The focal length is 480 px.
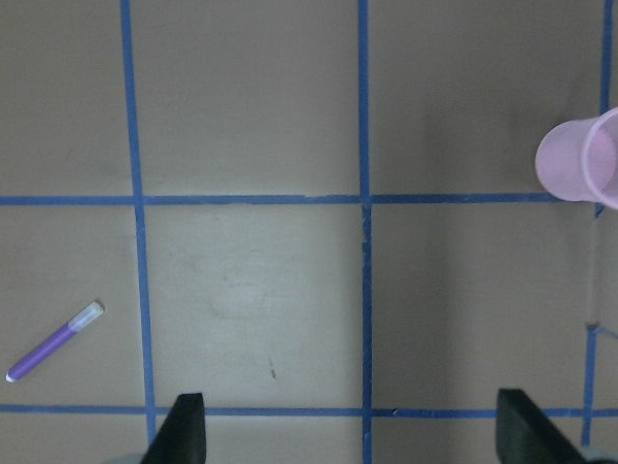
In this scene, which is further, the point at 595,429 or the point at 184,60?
the point at 595,429

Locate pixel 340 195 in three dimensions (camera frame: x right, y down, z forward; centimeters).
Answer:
(3.3, -3.8, 49.9)

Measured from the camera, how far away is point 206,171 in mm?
499

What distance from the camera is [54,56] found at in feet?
1.602

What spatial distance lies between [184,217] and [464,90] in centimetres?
31.6

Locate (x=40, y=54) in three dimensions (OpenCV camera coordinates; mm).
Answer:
(-275, -182, 488)

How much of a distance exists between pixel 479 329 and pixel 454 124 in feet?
0.719

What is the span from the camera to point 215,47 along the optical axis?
48.4cm

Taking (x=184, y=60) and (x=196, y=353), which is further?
(x=196, y=353)

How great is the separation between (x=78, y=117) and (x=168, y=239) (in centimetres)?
15.6

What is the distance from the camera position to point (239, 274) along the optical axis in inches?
20.17

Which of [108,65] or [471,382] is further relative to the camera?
[471,382]

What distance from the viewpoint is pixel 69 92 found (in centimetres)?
49.2

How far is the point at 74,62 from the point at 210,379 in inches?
14.32

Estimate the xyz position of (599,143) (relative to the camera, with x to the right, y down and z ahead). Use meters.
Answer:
(0.296, -0.090, 0.483)

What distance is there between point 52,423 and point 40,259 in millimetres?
188

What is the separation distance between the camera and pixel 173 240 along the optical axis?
0.509 metres

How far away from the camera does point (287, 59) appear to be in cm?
48.3

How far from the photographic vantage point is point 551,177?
45.9 cm

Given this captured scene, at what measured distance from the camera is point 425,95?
48.5 cm

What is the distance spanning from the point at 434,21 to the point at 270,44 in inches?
6.52
